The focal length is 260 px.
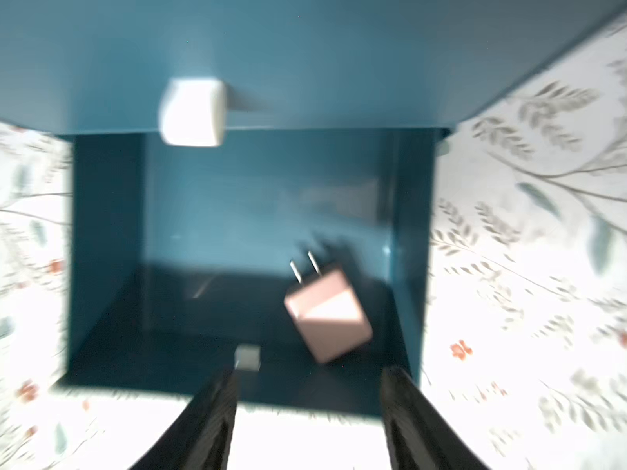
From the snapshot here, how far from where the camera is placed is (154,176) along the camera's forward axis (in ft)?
0.63

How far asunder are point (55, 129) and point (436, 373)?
25.6 cm

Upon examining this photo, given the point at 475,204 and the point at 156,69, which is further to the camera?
the point at 475,204

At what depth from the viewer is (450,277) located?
0.19 meters

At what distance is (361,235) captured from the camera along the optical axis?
18.6cm

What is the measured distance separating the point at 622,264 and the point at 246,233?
259 mm

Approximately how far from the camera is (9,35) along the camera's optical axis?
0.06m

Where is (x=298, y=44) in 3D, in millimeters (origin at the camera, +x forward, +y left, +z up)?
(61, 3, 42)

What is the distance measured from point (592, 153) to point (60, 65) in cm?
28.0

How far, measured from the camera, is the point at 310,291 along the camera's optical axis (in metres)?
0.17

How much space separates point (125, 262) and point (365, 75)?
0.19 meters

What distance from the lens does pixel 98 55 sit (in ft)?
0.22

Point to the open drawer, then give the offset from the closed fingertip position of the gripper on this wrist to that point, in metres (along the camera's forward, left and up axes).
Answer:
(106,244), offset (0.067, 0.129, 0.044)

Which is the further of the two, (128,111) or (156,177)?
(156,177)

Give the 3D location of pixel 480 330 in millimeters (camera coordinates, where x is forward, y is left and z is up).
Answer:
(186, -118, -63)

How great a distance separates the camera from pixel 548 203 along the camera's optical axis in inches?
7.13

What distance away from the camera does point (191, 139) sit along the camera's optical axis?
7.5 cm

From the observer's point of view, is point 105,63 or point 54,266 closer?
point 105,63
